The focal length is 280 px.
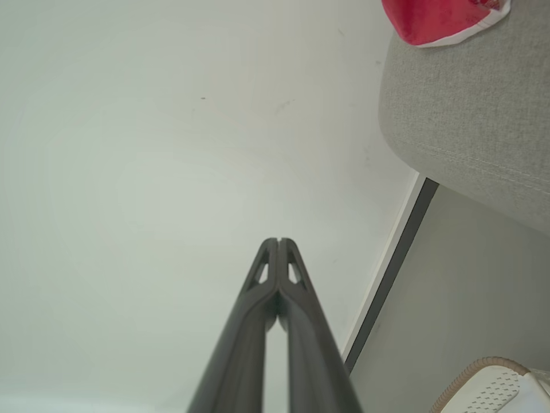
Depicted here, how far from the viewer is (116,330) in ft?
2.531

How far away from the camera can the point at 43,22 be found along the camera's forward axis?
20.97 inches

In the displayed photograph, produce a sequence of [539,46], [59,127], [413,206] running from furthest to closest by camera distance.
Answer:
[413,206], [59,127], [539,46]

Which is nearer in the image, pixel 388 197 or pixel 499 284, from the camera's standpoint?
pixel 499 284

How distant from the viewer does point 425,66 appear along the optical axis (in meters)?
0.269

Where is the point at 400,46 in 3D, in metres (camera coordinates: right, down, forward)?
(0.143, -0.182, 0.322)

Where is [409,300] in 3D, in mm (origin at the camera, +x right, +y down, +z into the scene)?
(369, 257, 730)

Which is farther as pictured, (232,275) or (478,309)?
(232,275)

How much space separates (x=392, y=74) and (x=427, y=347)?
0.618 m

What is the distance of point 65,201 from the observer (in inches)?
25.43

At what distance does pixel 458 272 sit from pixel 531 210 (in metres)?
0.484

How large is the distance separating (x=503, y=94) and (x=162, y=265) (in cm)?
73.2

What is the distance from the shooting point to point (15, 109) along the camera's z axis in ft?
1.891

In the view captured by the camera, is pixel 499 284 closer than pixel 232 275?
Yes

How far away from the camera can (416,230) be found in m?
0.725

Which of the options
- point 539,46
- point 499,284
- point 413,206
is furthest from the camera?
point 413,206

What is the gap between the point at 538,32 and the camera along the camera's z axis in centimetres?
15.5

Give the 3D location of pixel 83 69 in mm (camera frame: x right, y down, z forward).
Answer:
(-378, -270, 564)

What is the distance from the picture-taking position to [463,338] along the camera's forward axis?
538 millimetres

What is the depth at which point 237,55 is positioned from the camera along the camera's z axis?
0.575 m

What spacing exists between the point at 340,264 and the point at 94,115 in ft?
2.208

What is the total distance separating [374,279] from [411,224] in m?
0.185

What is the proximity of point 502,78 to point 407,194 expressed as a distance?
55.0cm
